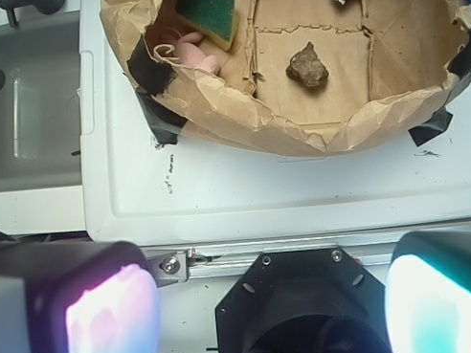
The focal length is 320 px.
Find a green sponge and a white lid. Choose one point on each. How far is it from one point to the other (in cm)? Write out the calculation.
Green sponge: pixel (206, 9), depth: about 26.9 cm
White lid: pixel (306, 189), depth: about 27.7 cm
Offset across the image: about 17.9 cm
Depth offset = 27.7 - 26.9 = 0.8 cm
Straight-line distance = sqrt(offset across the image^2 + depth offset^2) = sqrt(17.9^2 + 0.8^2) = 17.9 cm
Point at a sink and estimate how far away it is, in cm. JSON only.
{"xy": [20, 106], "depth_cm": 37.0}
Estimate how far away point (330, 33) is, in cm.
29.0
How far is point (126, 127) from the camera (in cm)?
29.1
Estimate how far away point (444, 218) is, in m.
0.27
